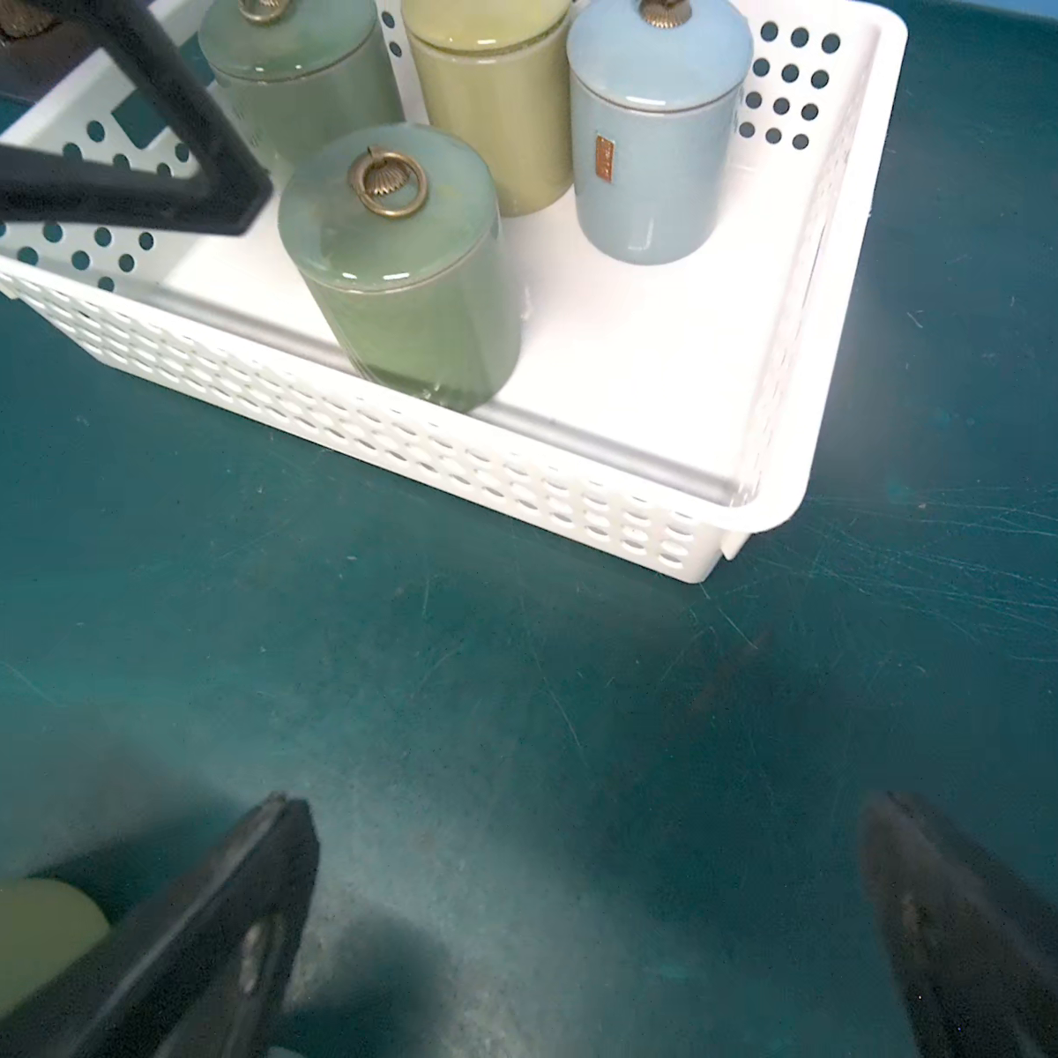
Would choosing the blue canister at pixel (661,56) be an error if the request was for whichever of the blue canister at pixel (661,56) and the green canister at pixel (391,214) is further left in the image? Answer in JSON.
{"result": "yes"}
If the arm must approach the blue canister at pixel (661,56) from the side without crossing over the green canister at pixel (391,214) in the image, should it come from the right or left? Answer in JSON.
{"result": "right"}
